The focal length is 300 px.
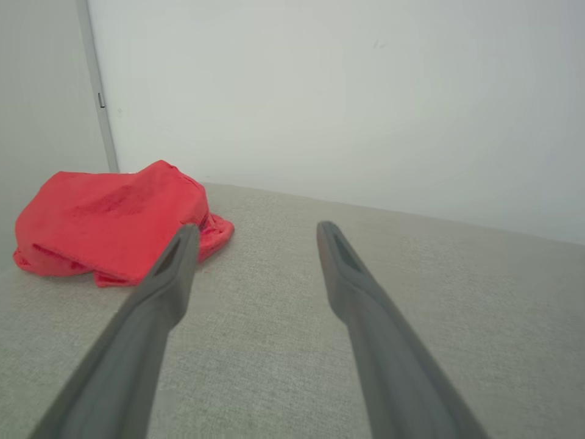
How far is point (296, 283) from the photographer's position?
0.31m

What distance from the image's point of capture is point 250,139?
685 millimetres

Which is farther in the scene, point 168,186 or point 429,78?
point 429,78

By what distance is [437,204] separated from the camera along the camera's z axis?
26.30 inches

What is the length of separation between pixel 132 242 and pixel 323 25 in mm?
523

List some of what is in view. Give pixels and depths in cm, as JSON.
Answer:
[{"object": "red mound", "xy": [111, 220], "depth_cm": 31.0}]

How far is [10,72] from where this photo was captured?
487 millimetres

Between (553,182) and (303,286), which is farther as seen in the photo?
(553,182)

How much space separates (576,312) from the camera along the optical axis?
0.31 metres

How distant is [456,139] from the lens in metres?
0.60

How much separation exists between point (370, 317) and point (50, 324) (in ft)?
0.98

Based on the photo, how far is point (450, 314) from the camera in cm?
29.2

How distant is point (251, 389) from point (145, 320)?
180 millimetres

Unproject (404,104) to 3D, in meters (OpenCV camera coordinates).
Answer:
(0.220, -0.227, 0.591)

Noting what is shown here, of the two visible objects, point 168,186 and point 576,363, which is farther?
point 168,186

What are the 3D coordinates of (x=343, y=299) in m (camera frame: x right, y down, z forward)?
(0.013, 0.021, 0.081)

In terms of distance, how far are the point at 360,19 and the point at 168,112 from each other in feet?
1.53

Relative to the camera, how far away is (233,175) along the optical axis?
2.422 feet
